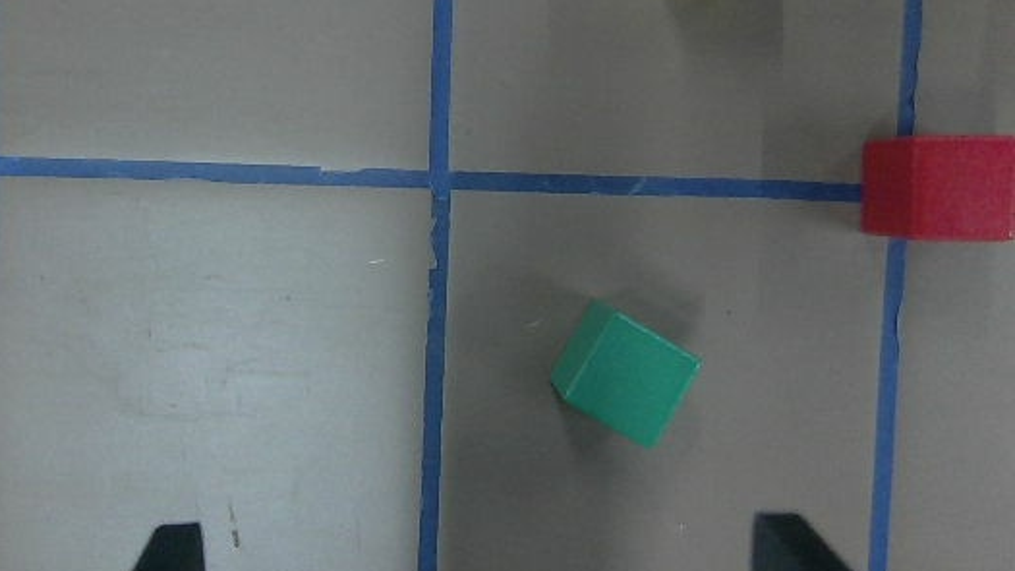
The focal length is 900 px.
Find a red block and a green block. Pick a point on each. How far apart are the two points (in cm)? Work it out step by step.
Red block: pixel (930, 184), depth ≈ 41.8 cm
Green block: pixel (621, 372), depth ≈ 42.1 cm
Offset across the image ≈ 16.9 cm
Depth offset = 42.1 − 41.8 = 0.3 cm
Straight-line distance = √(offset across the image² + depth offset²) = √(16.9² + 0.3²) = 16.9 cm
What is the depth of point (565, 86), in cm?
46.5
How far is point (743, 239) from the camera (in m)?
0.47
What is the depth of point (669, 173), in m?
0.47
